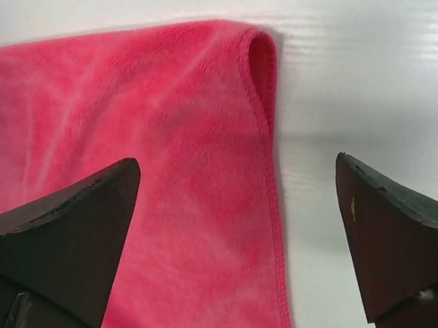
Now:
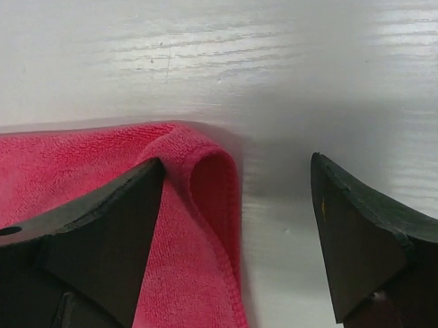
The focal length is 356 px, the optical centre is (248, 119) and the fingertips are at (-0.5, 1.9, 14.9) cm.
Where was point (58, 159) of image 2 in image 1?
[130, 46]
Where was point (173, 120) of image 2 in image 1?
[229, 17]
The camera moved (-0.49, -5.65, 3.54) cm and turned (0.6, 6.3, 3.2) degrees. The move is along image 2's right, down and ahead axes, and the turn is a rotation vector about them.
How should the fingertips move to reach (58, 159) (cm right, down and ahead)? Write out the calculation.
In image 1: (130, 46)
Lens distortion: small
With the camera's turn undone = (130, 46) rotated by (-0.6, -6.3, -3.2) degrees = (81, 55)
Parallax in y = 55 - 159 = -104 px
Pixels from centre = 55 - 119 = -64 px
Depth = (focal length · move down - pixels from centre · move ahead) / parallax = (356 · (-5.65) - (-64) · 3.54) / (-104) = (-2011.4 - (-226.56)) / (-104) = -1784.84 / (-104) = 17.2 cm
Right of the camera = (x - centre x) · depth / focal length = (58 - 248) · 17.2 / 356 = -9.2 cm
Down from the camera = (y - centre y) · depth / focal length = (159 - 119) · 17.2 / 356 = 1.9 cm
From the fingertips = (right, down, depth) - fingertips = (-9.2, 1.9, 17.2) - (-0.5, 1.9, 14.9) = (-8.7, 0.0, 2.3) cm
Would closing now pinch that exact spot? no
